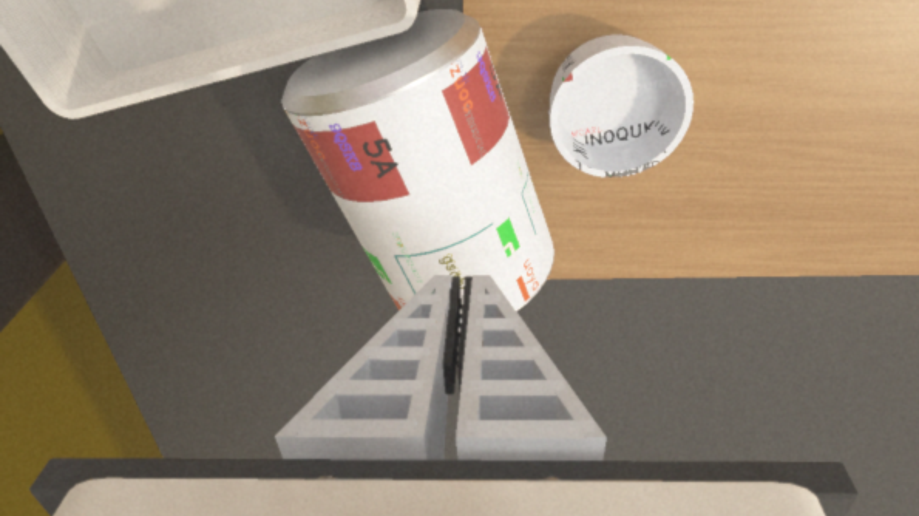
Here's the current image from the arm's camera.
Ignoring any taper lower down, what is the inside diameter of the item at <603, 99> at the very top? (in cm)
5.2
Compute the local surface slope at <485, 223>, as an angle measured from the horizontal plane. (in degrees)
31
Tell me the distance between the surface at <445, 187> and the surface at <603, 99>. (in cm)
9.3
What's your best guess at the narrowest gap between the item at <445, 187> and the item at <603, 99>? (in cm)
1.5
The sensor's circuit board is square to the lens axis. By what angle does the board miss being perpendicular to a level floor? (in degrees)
51
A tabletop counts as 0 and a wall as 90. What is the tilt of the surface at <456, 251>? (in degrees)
10
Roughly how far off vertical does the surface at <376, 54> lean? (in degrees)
0
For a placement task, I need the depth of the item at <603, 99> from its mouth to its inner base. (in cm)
1.8
